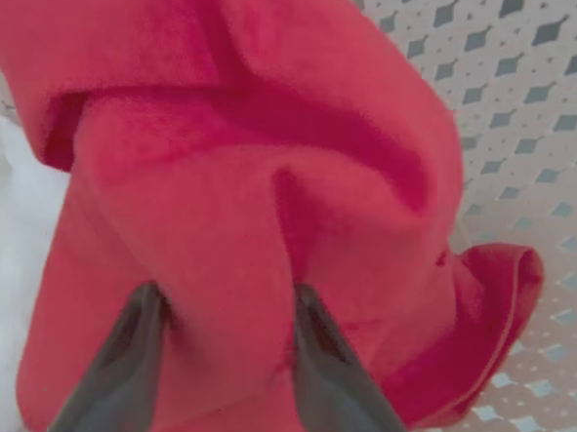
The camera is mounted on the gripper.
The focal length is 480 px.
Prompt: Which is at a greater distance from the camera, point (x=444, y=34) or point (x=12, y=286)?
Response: point (x=12, y=286)

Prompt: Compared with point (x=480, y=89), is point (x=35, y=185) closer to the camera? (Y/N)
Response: N

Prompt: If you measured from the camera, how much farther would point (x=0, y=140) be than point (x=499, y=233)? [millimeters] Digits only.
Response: 32

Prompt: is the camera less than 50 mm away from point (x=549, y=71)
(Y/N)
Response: N

